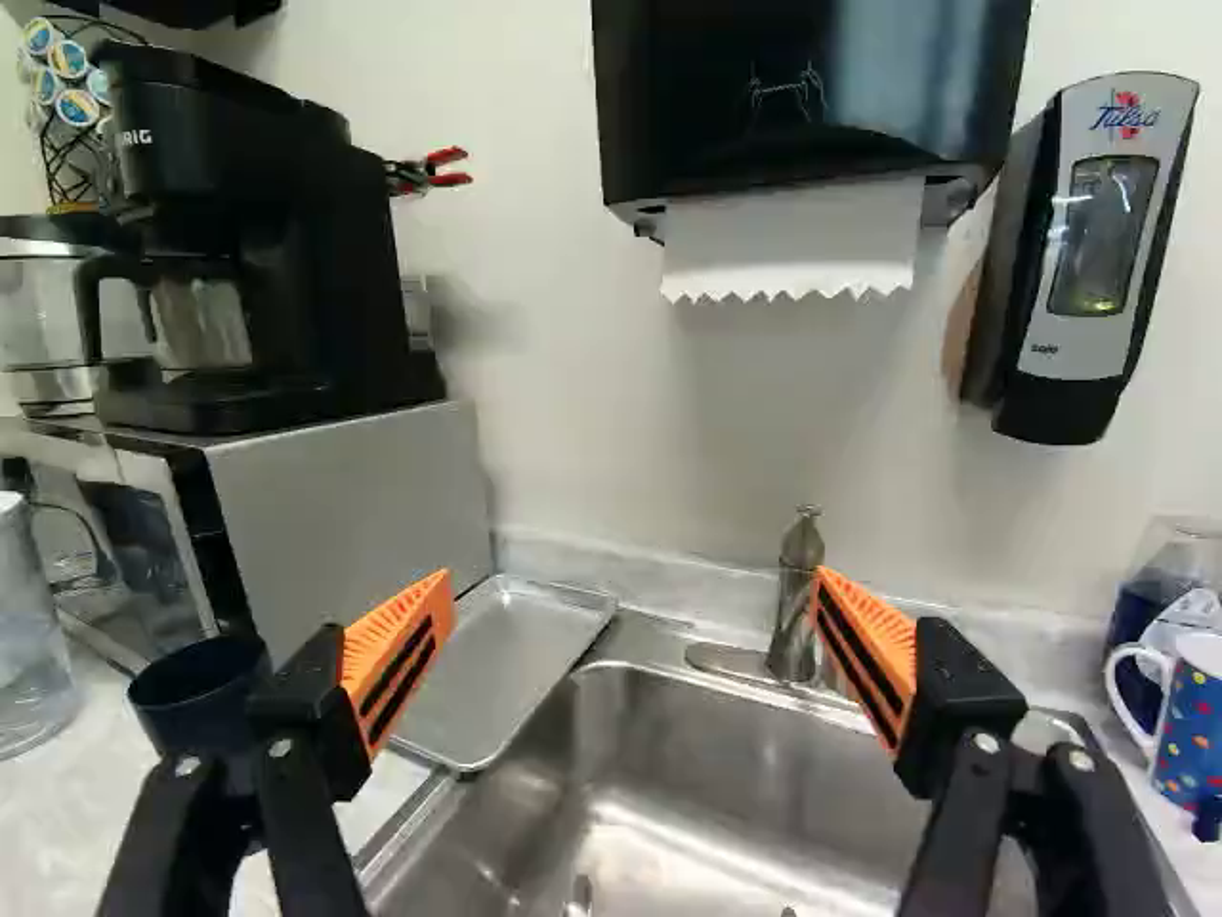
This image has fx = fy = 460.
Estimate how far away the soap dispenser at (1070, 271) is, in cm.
37.2
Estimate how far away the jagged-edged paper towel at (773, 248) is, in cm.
35.8
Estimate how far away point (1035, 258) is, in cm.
39.2
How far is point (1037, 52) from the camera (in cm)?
39.9
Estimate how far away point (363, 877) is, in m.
0.361
